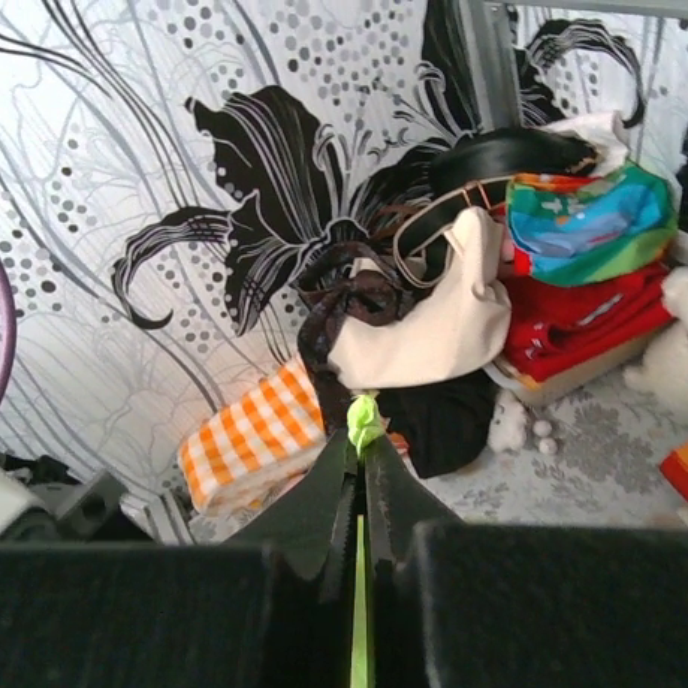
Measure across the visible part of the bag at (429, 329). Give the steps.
Physical size ~ 24.9 cm
Edge pixels: (366, 388), (497, 267)
Size in the image = sqrt((497 - 366)**2 + (388 - 267)**2) = 178 px
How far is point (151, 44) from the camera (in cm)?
60.8
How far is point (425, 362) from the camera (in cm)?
75.6
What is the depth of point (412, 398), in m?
0.772
